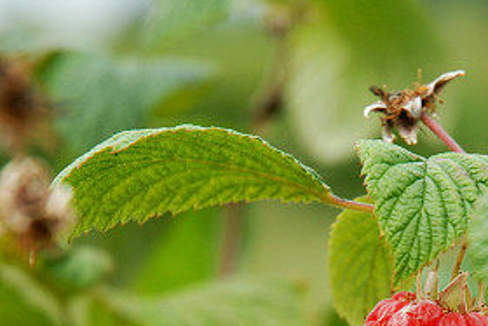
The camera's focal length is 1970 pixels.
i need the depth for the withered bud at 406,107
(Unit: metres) 0.25m
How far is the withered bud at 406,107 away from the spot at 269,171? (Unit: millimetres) 20mm
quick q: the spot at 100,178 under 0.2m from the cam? no
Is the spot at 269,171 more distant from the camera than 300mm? no
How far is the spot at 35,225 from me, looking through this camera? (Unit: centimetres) 33cm
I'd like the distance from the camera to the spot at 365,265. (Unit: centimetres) 26cm
